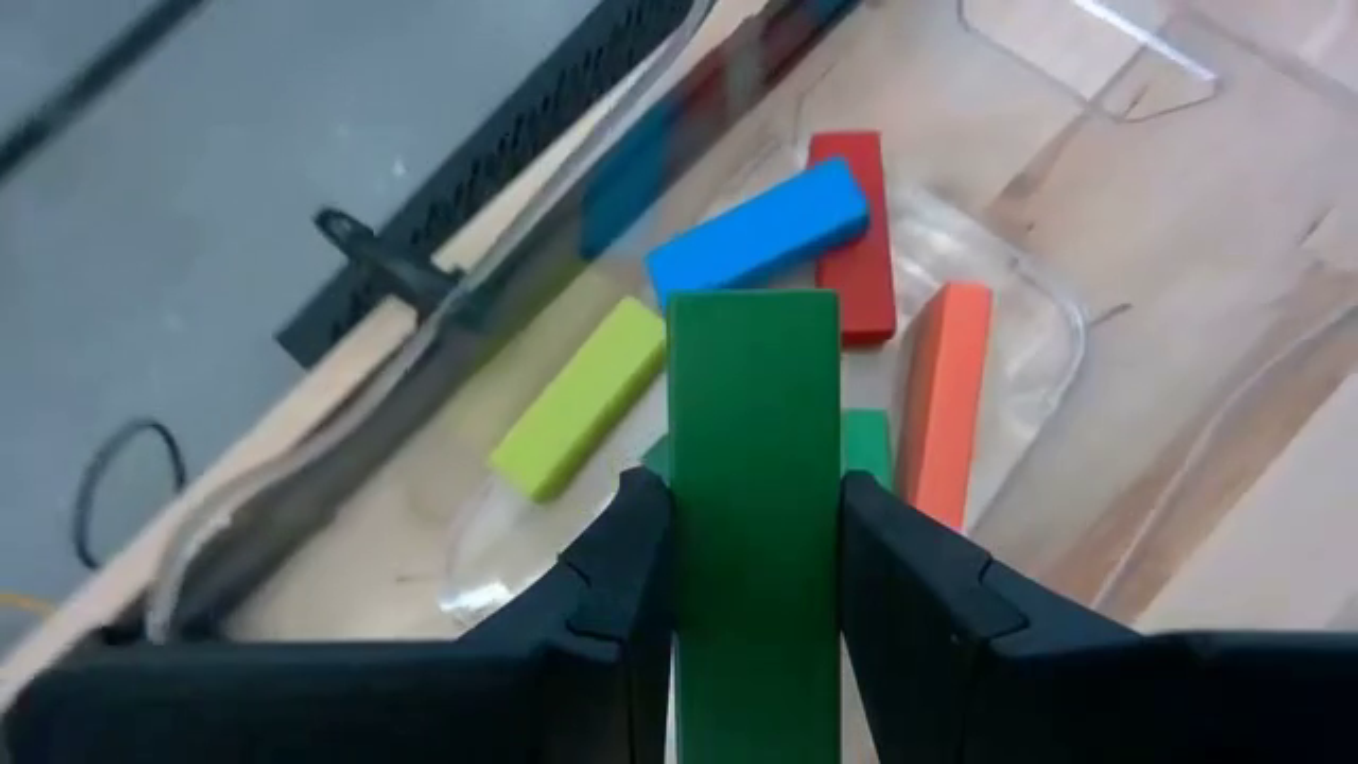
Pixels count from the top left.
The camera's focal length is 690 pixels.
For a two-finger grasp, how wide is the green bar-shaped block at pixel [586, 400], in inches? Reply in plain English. About 1.0 inches across.
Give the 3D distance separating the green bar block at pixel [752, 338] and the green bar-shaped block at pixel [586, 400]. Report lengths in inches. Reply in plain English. roughly 5.6 inches
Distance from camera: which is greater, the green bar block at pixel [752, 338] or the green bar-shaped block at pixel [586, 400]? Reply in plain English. The green bar-shaped block.
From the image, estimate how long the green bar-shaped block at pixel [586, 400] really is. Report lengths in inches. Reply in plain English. It measures roughly 2.9 inches.
